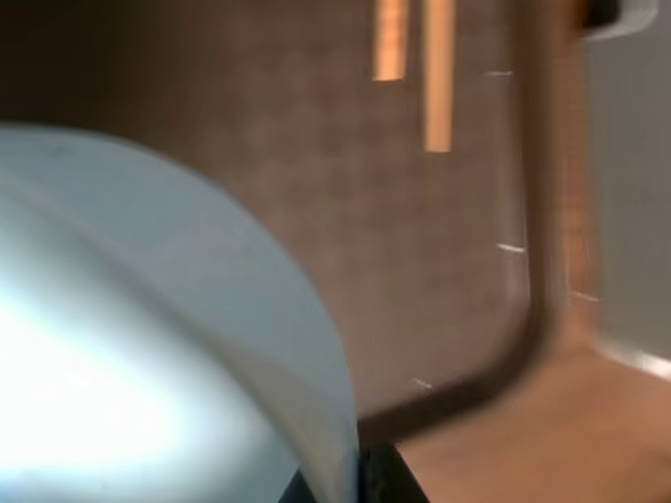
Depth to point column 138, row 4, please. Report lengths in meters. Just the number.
0.201
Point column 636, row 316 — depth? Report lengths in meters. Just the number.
0.283
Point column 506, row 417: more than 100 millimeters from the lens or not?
Yes
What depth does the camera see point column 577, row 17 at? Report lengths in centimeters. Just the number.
26.4
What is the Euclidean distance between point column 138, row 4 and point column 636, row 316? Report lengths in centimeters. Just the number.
24.8
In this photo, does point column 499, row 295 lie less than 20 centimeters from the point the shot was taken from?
No
